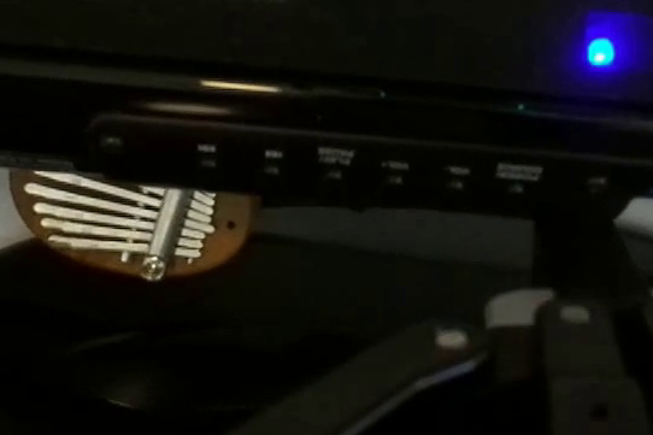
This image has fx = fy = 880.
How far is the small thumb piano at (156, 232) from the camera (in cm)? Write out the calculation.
True size ~ 6.3 cm
Endpoints: (21, 216), (245, 243)
Size in the image = sqrt((245 - 21)**2 + (243 - 216)**2) = 226 px
Distance from the camera = focal length * true size / size in the image = 880 * 6.3 / 226 = 24.5 cm
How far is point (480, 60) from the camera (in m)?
0.184
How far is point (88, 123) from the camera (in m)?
0.177
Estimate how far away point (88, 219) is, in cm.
24.8
